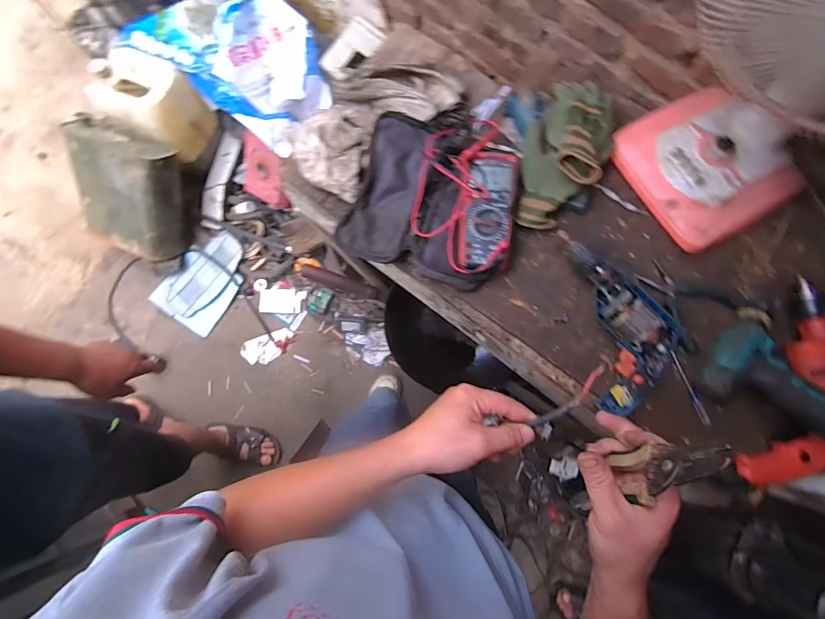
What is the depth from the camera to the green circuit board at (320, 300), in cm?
150.0
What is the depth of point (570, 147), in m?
0.62
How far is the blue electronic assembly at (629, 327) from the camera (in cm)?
62.6
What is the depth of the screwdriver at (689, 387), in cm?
63.0
